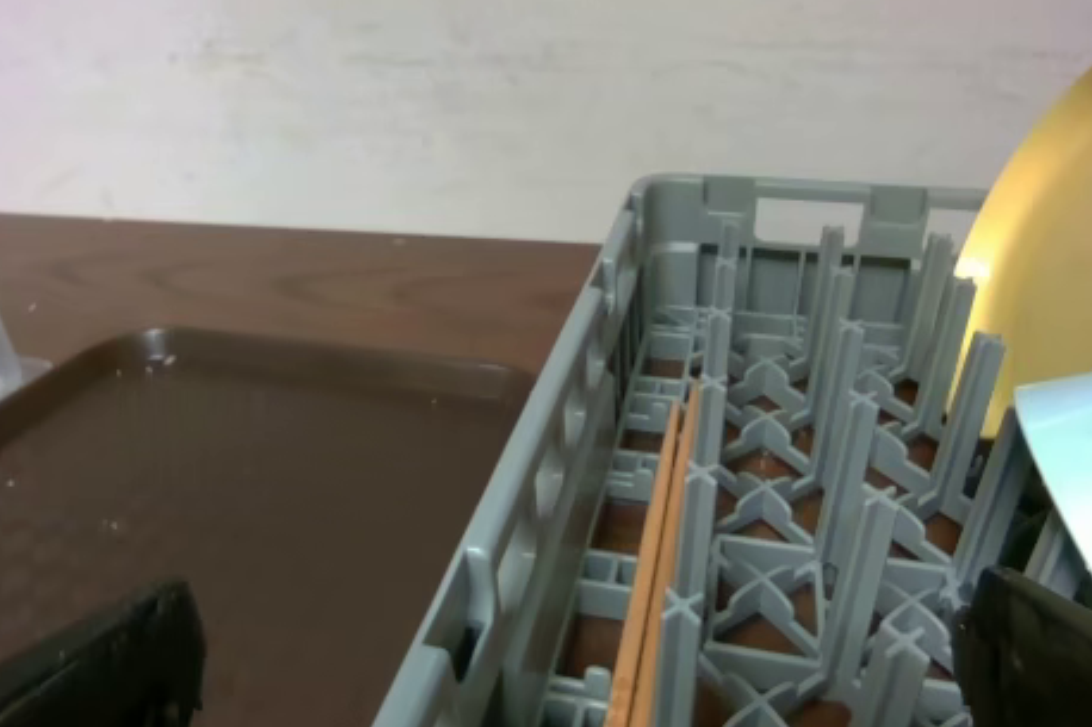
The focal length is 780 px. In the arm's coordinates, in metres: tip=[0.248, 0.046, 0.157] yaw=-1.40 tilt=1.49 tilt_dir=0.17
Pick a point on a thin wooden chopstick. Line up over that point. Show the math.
Thin wooden chopstick: at (630, 649)
Where the gripper would land: below the image
Gap right in the image ≈ 0.015 m
Gap up in the image ≈ 0.119 m
Image right, in the arm's axes = (cos(yaw), sin(yaw)) = (cos(-1.40), sin(-1.40)) = (0.170, -0.985)
Image up, in the arm's axes = (-sin(yaw), cos(yaw)) = (0.985, 0.170)
Move = gap right × image right + gap up × image up = 0.015 × (0.170, -0.985) + 0.119 × (0.985, 0.170) = (0.120, 0.005) m
Target = tip + move = (0.248, 0.046) + (0.120, 0.005) = (0.368, 0.051) m
Length of the move = √(0.120² + 0.005²) = 0.120 m
Lined up before moving (within 0.02 m)? 0.120 ≥ 0.02, so no
